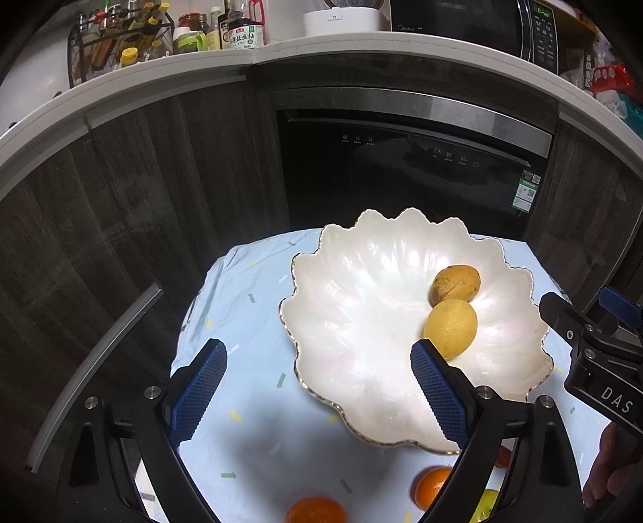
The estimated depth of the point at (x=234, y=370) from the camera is 23 cm.
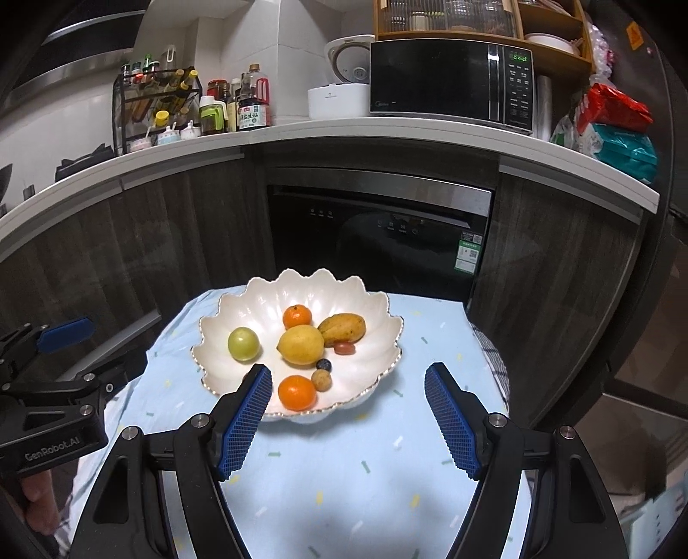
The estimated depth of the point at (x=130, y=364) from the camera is 11 cm.
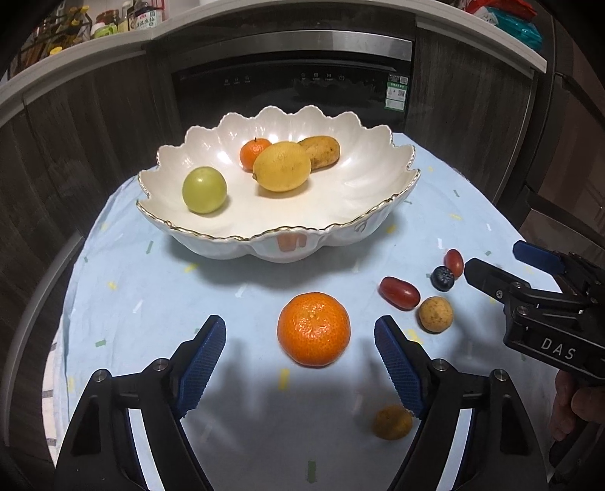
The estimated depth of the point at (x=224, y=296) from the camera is 17 cm.
